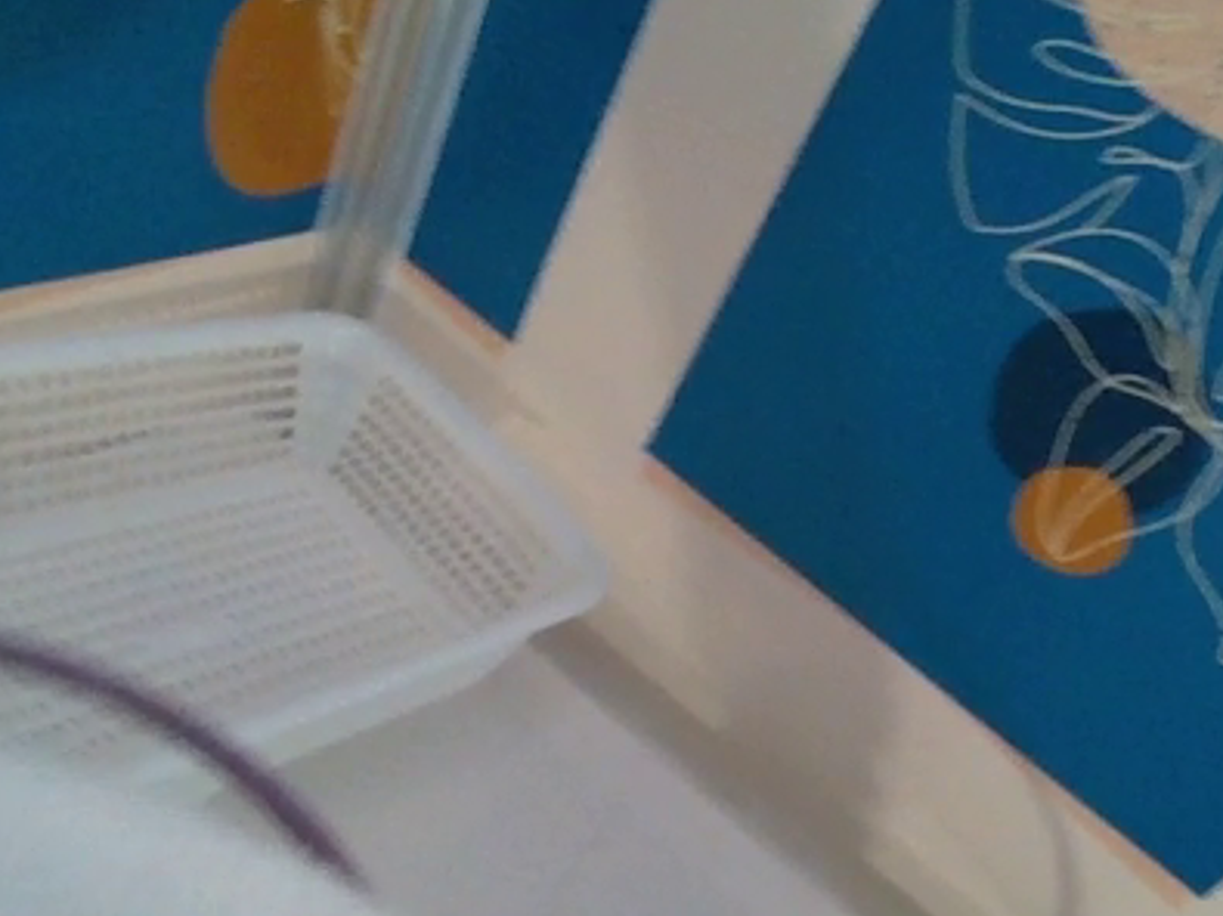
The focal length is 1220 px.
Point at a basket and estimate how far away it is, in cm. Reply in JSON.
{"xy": [137, 512], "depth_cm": 68.8}
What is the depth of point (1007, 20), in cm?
55.6
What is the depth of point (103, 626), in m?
0.628
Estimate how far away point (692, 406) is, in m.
0.717
